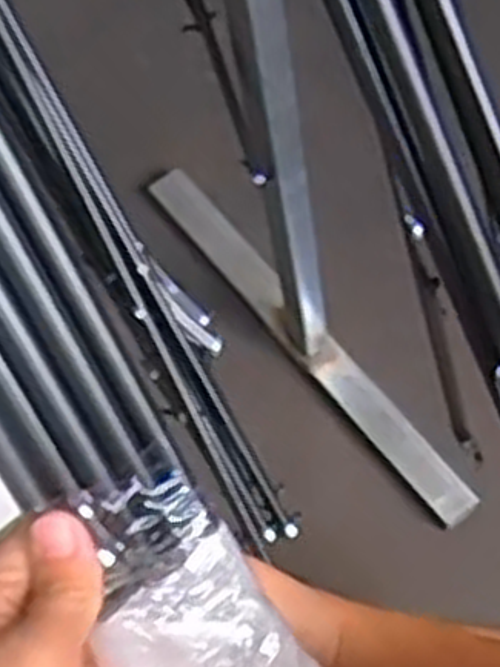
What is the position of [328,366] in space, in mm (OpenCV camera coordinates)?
(97, 41, 1447)

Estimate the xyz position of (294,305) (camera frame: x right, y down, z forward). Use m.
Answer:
(0.056, -0.034, 1.459)

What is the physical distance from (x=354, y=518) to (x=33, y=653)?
109.9 centimetres

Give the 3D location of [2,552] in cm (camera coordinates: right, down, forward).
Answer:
(-7.3, 6.5, 35.0)

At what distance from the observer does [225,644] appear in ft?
1.195

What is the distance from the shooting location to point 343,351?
4.725ft

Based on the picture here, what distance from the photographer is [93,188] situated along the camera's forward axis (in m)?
0.774

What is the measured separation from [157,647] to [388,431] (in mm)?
1067

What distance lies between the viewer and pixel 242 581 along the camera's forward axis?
37.0cm

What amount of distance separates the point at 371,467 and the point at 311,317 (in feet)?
0.643

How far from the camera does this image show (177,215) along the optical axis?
5.235ft

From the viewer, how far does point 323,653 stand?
423 mm

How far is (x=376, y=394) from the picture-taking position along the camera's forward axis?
1.420m

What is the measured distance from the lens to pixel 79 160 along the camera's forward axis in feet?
2.526

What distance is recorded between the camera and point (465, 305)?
1.413 feet
